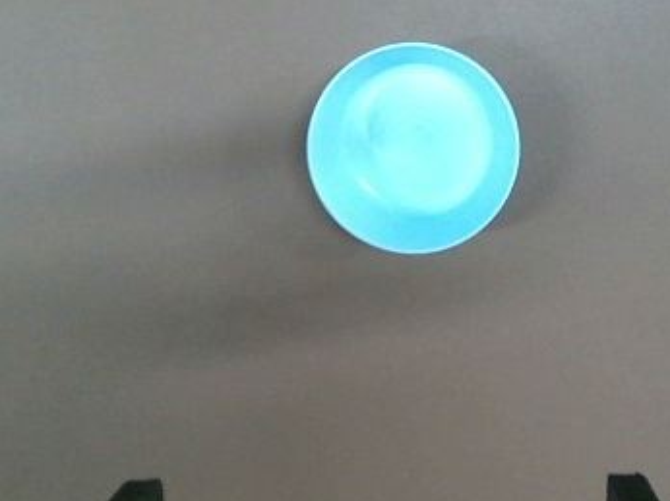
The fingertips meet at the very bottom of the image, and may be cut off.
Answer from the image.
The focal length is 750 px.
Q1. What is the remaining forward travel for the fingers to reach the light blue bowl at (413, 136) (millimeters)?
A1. 309

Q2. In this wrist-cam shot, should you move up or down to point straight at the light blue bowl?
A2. up

